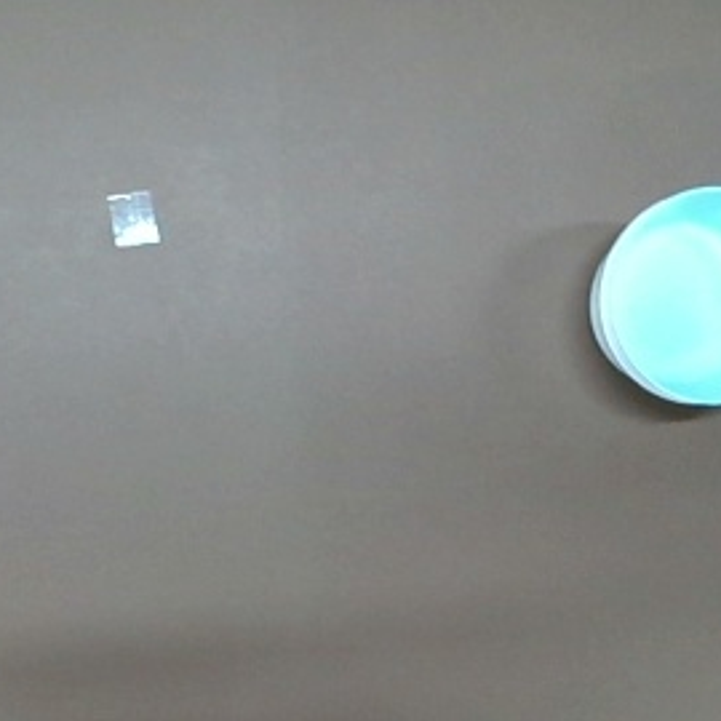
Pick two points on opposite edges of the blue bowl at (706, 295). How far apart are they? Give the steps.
True size ≈ 12.3 cm
Edges: (704, 188), (704, 404)
Size in pixels = 404 - 188 = 216 px
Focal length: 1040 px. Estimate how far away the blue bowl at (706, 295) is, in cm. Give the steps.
Depth = focal length · true size / size in pixels = 1040 · 12.3 / 216 = 59.2 cm
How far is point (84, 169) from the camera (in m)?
0.599
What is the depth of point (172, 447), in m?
0.615
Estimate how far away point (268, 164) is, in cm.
60.4
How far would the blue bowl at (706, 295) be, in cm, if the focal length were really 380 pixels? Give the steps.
Depth = focal length · true size / size in pixels = 380 · 12.3 / 216 = 21.6 cm
